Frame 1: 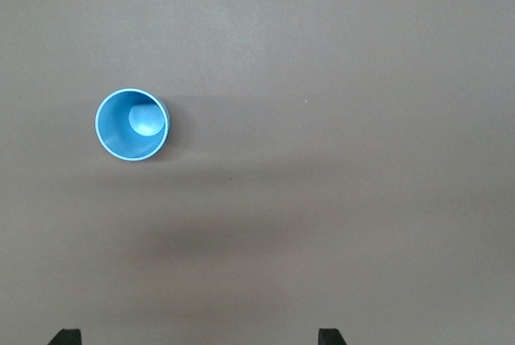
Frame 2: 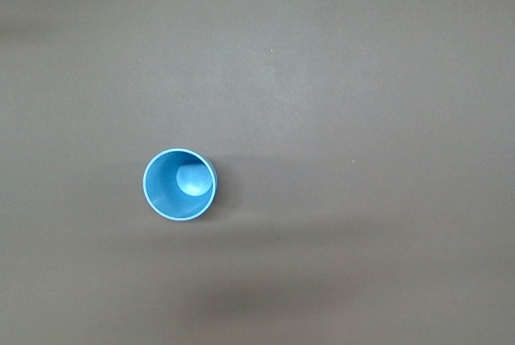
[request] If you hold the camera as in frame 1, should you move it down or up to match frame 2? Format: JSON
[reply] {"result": "up"}
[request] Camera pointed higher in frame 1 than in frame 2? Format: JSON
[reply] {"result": "no"}
